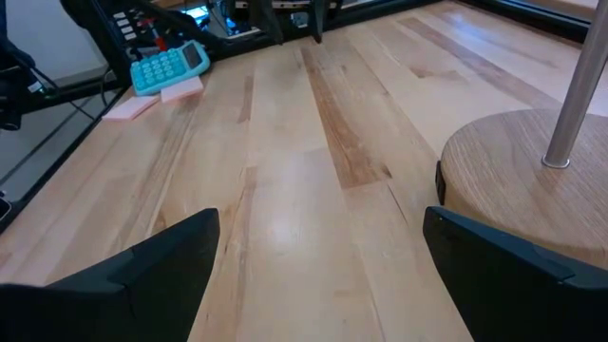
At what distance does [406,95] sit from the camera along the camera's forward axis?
388mm

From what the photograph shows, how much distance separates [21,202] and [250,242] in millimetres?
338

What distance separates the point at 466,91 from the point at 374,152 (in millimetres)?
150

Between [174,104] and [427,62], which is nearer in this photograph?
[427,62]

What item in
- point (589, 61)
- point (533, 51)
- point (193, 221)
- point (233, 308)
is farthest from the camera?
point (533, 51)

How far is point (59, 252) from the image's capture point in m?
0.307

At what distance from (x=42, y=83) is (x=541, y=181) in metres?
0.973

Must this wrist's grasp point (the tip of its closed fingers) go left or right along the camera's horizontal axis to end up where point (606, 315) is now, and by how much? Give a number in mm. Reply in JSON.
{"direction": "right", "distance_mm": 39}

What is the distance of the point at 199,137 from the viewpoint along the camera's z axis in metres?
0.430

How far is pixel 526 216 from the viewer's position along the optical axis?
17.7 centimetres

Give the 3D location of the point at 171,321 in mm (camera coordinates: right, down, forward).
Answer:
(-32, 37, 75)

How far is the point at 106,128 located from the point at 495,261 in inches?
24.02

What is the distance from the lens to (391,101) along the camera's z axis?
0.384 metres

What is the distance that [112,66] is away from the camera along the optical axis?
27.29 inches

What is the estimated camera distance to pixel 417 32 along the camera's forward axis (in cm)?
55.3

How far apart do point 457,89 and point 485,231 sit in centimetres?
33.9

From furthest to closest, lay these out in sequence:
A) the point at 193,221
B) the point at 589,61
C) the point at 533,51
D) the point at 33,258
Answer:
1. the point at 533,51
2. the point at 33,258
3. the point at 589,61
4. the point at 193,221

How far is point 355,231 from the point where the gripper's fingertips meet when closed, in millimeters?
143

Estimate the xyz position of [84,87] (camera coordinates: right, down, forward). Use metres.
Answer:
(-0.527, -0.199, 0.738)

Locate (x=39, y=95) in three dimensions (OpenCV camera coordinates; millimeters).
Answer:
(-631, -179, 733)

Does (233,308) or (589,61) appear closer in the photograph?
(589,61)

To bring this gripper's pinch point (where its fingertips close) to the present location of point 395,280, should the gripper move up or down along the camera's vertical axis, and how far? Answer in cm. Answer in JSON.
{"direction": "down", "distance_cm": 5.6}

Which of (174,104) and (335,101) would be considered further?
(174,104)

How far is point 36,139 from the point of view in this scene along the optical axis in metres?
2.892

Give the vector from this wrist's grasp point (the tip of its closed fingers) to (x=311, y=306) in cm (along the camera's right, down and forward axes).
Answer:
(-0.5, 7.3, 9.6)

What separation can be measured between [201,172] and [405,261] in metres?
0.246

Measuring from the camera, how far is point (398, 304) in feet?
0.633
